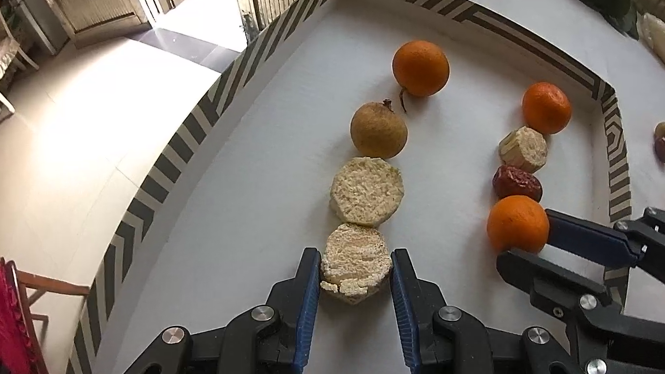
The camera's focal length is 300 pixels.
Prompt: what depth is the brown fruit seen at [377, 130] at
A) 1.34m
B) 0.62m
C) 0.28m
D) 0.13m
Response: D

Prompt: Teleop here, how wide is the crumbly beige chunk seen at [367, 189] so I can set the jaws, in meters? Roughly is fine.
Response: 0.03m

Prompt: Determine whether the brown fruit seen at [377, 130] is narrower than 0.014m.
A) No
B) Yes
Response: A

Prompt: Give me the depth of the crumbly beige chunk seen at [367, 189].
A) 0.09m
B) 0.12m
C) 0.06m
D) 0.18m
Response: B

